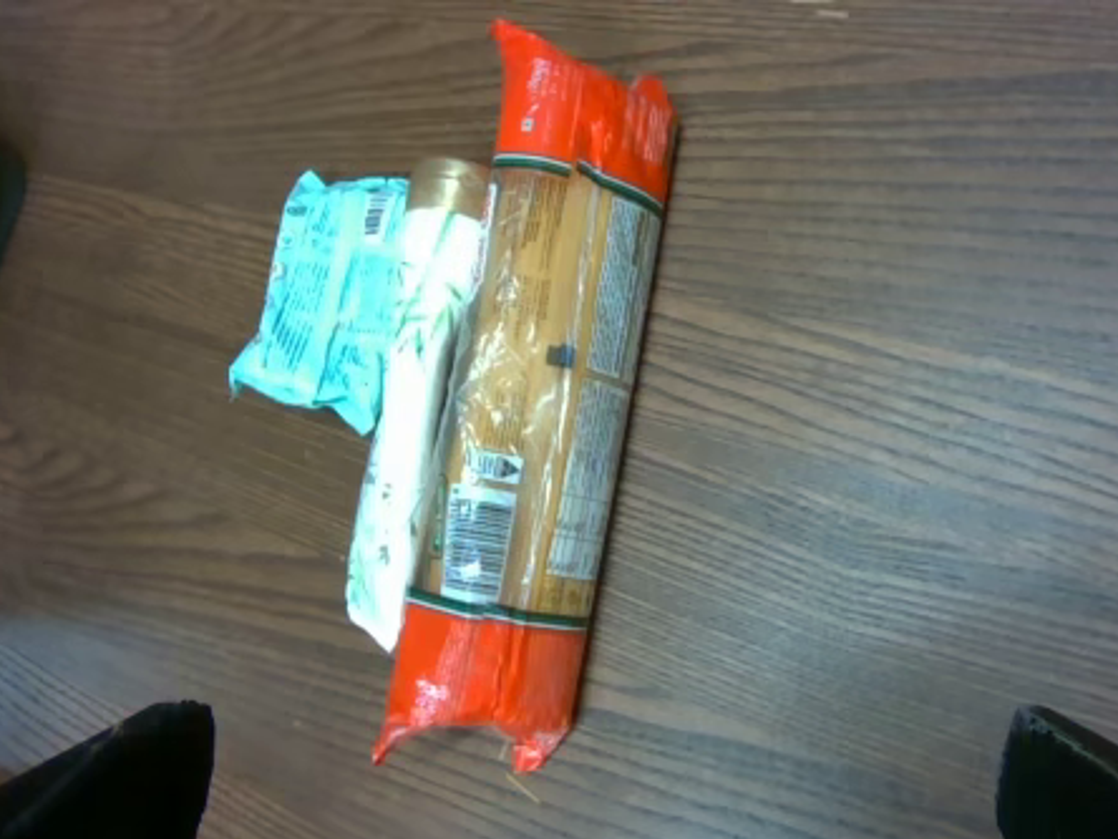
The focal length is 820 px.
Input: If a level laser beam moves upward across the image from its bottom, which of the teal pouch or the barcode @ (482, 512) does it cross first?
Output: the barcode
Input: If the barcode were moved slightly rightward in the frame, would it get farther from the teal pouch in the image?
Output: yes
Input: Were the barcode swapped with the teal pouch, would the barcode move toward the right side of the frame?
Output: no
